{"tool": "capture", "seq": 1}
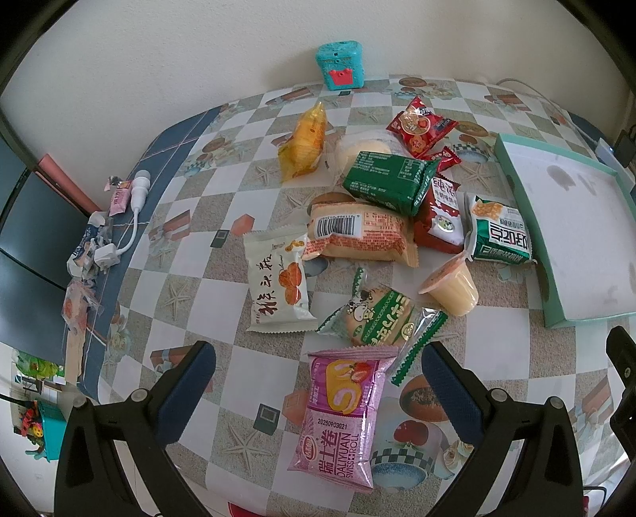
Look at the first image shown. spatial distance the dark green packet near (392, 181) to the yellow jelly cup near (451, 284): 92 mm
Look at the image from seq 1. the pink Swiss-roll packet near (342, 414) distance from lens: 132 mm
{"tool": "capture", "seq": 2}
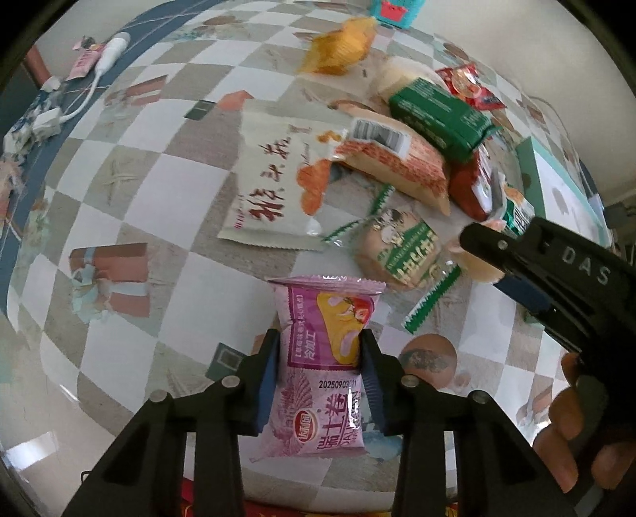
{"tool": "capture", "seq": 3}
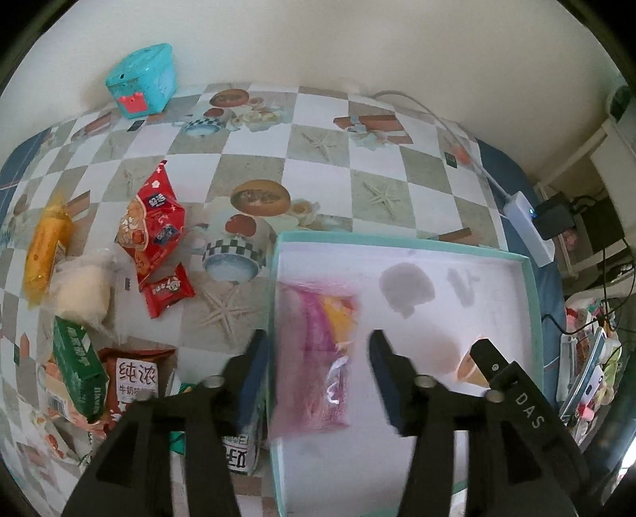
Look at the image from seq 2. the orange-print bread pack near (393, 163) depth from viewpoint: 139 mm
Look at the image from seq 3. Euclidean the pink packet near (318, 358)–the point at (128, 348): 155 mm
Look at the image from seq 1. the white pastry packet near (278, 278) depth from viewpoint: 189 mm
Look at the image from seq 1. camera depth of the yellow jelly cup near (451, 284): 152 mm
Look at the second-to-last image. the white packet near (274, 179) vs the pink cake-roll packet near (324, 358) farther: the white packet
